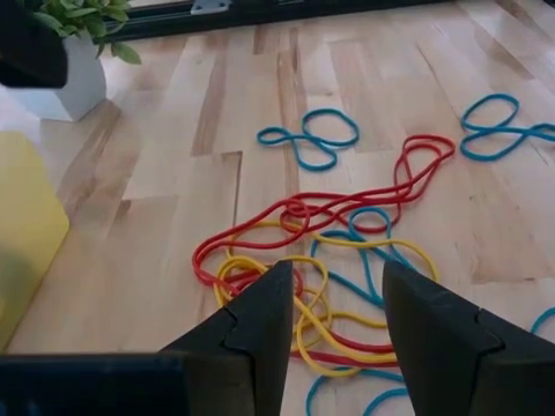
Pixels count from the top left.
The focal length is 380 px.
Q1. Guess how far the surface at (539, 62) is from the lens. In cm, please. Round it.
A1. About 33 centimetres.

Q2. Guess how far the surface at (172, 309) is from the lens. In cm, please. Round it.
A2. About 21 centimetres.

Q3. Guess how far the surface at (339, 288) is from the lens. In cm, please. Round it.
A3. About 20 centimetres.

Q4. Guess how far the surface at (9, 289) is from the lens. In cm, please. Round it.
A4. About 21 centimetres.

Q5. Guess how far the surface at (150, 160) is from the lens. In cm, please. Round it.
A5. About 31 centimetres.

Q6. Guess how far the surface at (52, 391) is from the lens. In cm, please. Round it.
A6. About 4 centimetres.

